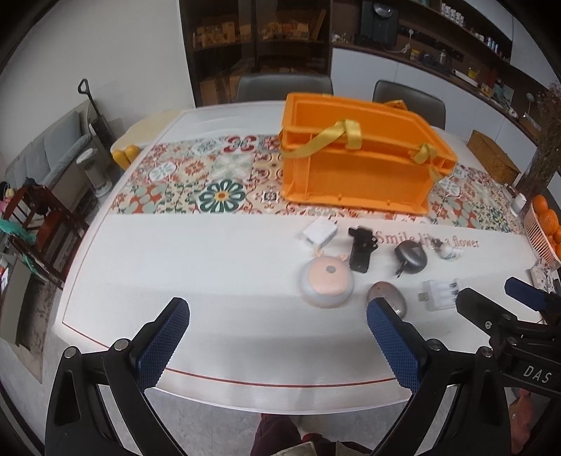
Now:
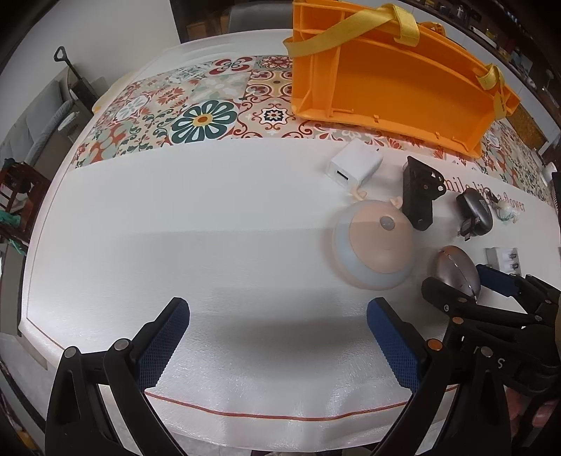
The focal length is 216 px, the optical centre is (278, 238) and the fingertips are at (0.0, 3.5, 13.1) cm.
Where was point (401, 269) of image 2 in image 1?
[338, 295]
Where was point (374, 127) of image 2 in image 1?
[337, 204]
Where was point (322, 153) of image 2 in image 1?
[299, 226]
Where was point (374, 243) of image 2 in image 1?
[322, 280]
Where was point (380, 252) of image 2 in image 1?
[325, 285]
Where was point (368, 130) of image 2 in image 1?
[334, 205]
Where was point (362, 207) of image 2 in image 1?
[317, 261]
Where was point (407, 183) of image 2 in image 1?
[353, 243]
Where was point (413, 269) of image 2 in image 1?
[351, 296]
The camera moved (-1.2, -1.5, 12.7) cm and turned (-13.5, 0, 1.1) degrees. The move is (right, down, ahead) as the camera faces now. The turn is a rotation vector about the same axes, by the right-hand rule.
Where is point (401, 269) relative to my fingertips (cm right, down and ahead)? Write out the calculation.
Same point in image 1: (338, 295)
Lens distortion: too large to triangulate
Estimated depth ≈ 13.3 cm
Right of the camera ≈ 8.7 cm
Down from the camera ≈ 2.2 cm
Offset = (right, down, depth) - fingertips = (8.7, 2.2, 13.3) - (0.0, 3.5, 13.1) = (8.7, -1.3, 0.2) cm
Between the fingers? no
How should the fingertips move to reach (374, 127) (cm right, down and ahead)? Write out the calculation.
Same point in image 1: (337, 204)
Lens distortion: too large to triangulate
Estimated depth ≈ 20.8 cm
Right of the camera ≈ 11.1 cm
Down from the camera ≈ -12.9 cm
Offset = (right, down, depth) - fingertips = (11.1, -12.9, 20.8) - (0.0, 3.5, 13.1) = (11.1, -16.4, 7.7) cm
Between the fingers? no
